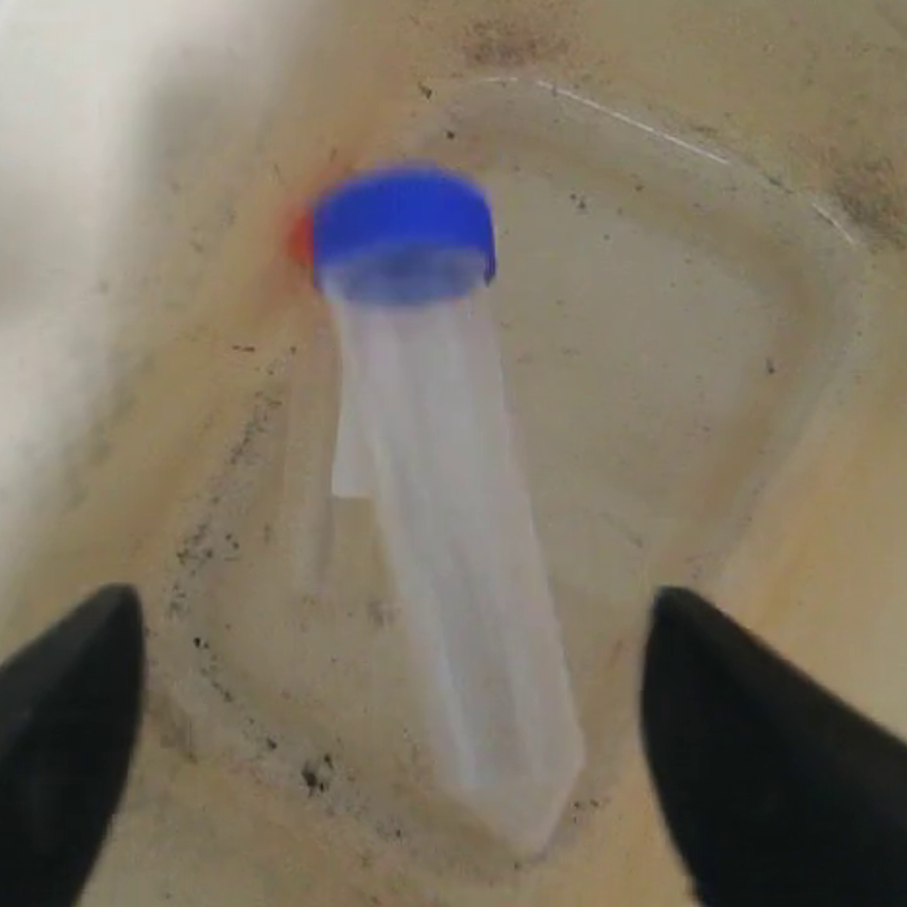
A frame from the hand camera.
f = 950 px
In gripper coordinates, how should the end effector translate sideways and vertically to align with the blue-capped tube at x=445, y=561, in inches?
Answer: Move 0.6 in right and 2.6 in down.
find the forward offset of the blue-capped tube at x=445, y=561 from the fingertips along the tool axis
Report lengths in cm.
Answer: 13.7 cm along the approach axis.
